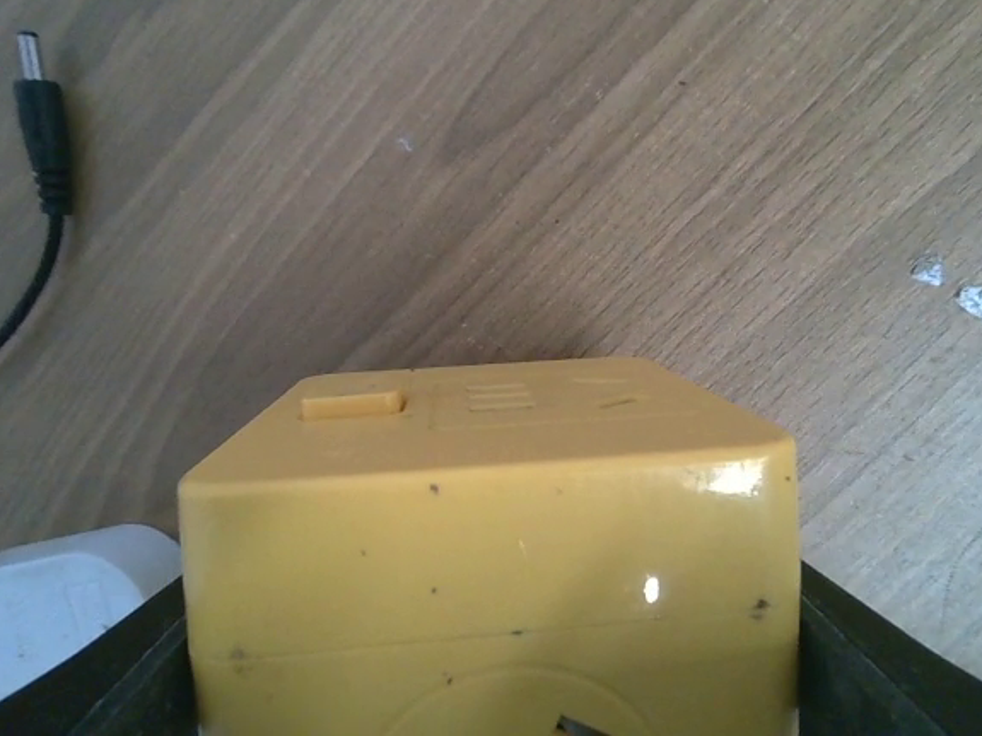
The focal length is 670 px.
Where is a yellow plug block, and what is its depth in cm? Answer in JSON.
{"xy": [477, 549], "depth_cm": 6.0}
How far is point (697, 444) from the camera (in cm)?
6.3
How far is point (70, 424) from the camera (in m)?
0.145
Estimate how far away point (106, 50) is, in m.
0.136
